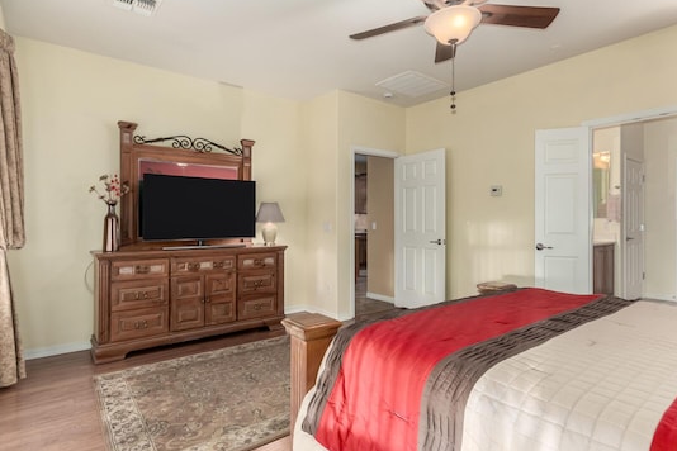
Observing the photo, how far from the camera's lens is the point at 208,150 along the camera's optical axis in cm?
430

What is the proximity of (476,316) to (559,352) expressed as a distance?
0.51 metres

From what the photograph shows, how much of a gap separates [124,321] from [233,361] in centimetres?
100

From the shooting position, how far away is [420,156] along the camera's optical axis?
481 cm

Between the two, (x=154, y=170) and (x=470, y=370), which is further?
(x=154, y=170)

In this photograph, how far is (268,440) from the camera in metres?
2.14

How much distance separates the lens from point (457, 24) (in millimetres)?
1985

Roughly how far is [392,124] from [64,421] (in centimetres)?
437

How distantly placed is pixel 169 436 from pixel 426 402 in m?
1.70

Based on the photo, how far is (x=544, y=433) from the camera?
90 centimetres

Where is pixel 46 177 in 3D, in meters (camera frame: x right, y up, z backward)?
(-2.56, 0.42, -3.49)

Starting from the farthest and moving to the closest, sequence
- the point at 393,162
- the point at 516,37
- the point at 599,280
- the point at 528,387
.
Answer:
the point at 393,162
the point at 599,280
the point at 516,37
the point at 528,387

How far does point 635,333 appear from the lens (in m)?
1.42

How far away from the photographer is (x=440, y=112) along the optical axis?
4769mm

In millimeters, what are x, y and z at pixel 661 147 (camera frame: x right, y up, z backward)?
(4645, 1123, -5314)

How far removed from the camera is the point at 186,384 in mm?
2810

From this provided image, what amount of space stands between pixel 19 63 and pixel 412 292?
4584 millimetres

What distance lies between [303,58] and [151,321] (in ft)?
9.11

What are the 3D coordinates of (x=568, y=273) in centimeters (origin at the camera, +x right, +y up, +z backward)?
(220, -45, -356)

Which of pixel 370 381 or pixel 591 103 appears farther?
pixel 591 103

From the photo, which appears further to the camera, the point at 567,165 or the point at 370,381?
the point at 567,165

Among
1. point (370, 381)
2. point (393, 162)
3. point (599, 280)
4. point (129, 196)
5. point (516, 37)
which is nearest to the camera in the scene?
point (370, 381)

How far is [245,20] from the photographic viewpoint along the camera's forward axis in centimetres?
300
